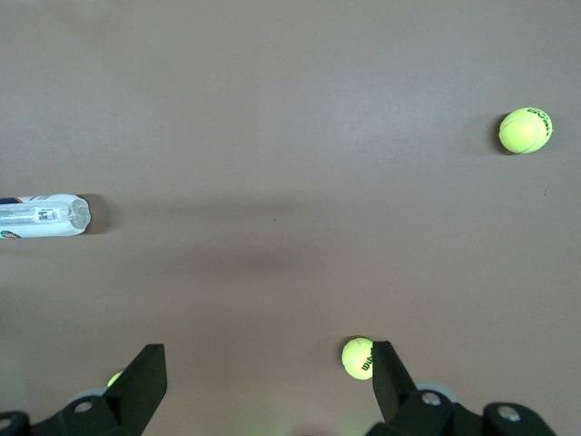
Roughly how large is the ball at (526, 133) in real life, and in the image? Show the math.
True size ~ 6.5 cm
Opposite edges: (526, 108), (526, 153)
Size in pixels = 153 - 108 = 45 px
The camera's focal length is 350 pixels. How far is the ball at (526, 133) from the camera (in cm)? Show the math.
Depth = focal length * true size / size in pixels = 350 * 6.5 / 45 = 50.6 cm
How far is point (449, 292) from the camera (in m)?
0.618
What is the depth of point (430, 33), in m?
0.539
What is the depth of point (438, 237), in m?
0.601
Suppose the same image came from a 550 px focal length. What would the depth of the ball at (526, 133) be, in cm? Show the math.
Depth = focal length * true size / size in pixels = 550 * 6.5 / 45 = 79.4 cm
